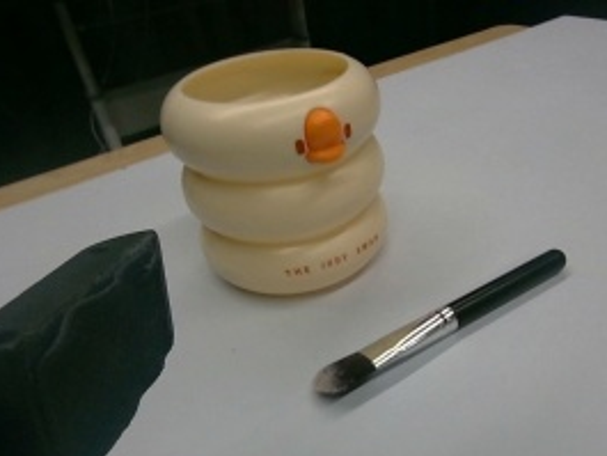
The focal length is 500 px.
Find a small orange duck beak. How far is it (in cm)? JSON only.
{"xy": [324, 145], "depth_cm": 20.5}
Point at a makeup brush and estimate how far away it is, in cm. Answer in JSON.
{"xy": [413, 337], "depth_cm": 21.7}
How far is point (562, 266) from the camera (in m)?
0.251
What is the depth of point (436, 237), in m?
0.293
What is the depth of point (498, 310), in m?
0.239
